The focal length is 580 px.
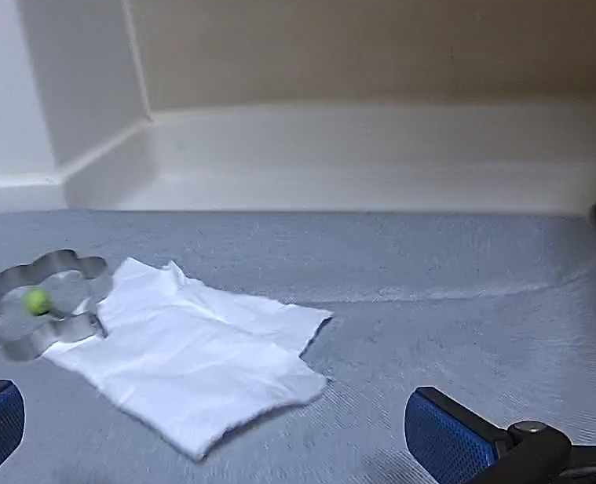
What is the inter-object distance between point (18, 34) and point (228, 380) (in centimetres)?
28.6

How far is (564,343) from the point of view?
232 mm

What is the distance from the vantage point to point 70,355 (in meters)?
0.264

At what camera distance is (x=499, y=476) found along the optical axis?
7.8cm

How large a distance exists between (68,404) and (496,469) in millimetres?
206

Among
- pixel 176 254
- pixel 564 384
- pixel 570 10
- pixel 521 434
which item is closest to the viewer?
pixel 521 434

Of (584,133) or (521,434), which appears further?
(584,133)

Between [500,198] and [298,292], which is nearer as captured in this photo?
[298,292]

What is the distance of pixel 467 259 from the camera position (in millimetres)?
307

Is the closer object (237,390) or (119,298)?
(237,390)

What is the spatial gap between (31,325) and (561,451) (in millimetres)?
272

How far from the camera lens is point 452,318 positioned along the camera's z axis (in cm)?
26.5

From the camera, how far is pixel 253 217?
36.2 cm

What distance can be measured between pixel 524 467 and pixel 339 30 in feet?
1.378

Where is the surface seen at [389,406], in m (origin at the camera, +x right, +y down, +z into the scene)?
(0.037, 0.063, 0.221)

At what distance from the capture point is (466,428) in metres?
0.109

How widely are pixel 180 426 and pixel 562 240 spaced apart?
0.746ft

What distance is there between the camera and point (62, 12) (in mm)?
393

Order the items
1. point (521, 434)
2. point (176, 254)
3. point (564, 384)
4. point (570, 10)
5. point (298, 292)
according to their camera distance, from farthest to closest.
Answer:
point (570, 10) > point (176, 254) > point (298, 292) > point (564, 384) > point (521, 434)

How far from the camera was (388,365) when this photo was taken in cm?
24.2

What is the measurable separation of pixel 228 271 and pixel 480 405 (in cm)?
15.7

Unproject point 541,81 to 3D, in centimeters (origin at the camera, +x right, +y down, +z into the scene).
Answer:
(19.6, -12.6, 42.8)

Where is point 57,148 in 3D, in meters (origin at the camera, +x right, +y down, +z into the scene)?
(-0.173, -0.069, 0.398)
